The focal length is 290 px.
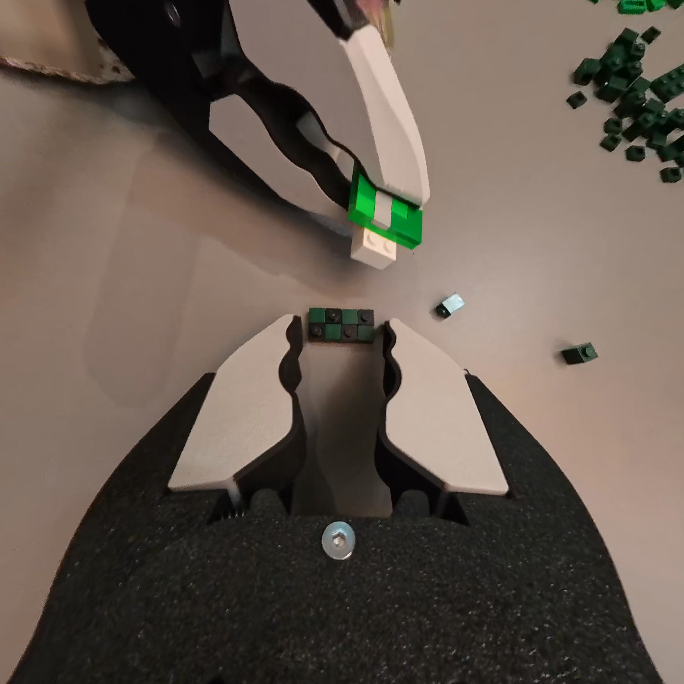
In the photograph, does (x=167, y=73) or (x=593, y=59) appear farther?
(x=593, y=59)

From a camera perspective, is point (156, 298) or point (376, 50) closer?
point (376, 50)

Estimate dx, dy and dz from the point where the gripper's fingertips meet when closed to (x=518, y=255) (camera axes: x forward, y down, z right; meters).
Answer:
(0.014, -0.038, 0.096)

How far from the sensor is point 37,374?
137 mm

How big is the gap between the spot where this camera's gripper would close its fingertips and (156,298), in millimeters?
95

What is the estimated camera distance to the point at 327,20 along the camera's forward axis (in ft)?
0.261

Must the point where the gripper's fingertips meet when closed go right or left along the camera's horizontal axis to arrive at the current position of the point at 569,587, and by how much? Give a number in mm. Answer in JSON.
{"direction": "right", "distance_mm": 38}

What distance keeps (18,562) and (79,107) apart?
23.4 cm

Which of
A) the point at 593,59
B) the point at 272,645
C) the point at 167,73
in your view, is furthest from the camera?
the point at 593,59

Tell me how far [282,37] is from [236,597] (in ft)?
0.455

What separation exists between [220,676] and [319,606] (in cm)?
1.4

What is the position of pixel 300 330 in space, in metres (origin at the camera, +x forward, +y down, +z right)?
(0.125, -0.005, -0.018)

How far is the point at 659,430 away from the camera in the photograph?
0.464 ft

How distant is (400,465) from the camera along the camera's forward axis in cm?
6.9

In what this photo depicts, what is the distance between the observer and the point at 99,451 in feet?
0.433

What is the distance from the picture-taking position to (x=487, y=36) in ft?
0.603

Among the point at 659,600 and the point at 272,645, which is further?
the point at 659,600

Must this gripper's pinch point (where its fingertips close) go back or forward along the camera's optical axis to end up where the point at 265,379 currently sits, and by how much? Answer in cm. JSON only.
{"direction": "back", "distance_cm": 5.5}

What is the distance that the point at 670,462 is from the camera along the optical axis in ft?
0.455

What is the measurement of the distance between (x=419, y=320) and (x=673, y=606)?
168mm

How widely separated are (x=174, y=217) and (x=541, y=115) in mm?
224

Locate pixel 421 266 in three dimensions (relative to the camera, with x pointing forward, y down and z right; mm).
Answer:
(154, -40, 43)

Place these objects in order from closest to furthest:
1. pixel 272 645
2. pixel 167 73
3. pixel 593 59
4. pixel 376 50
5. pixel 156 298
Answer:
pixel 272 645
pixel 376 50
pixel 167 73
pixel 156 298
pixel 593 59

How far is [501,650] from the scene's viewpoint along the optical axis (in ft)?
0.127

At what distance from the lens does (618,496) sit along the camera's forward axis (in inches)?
5.32

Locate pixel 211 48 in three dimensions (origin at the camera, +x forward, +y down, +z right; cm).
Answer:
(10.9, -11.2, -5.0)

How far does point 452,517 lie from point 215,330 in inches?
5.03
